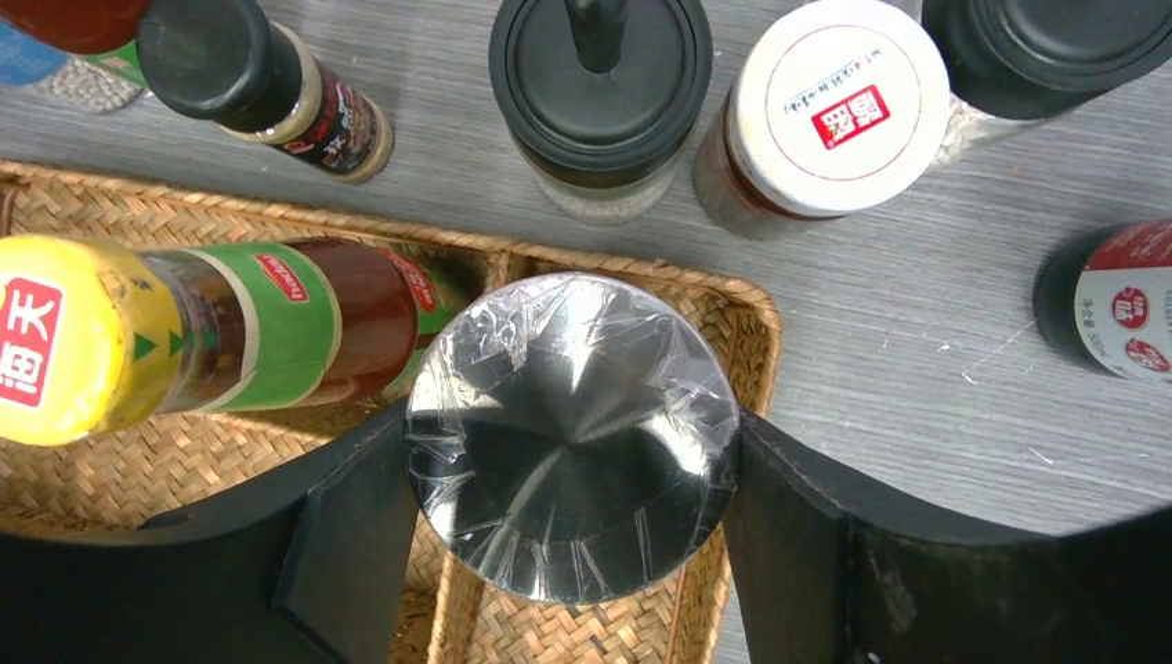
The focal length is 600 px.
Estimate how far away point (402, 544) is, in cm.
12.7
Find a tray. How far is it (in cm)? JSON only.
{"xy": [100, 483], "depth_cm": 29.3}
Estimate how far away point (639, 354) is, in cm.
11.7
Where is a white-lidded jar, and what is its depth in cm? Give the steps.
Position in the image: (824, 139)
Edges: (738, 79), (919, 175)
Size in the image = √((919 − 738)² + (175 − 79)²) = 205 px
True size ≈ 5.9 cm
Depth = focal length × true size ÷ size in the image = 600 × 5.9 ÷ 205 = 17.3 cm
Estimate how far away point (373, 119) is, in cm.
25.6
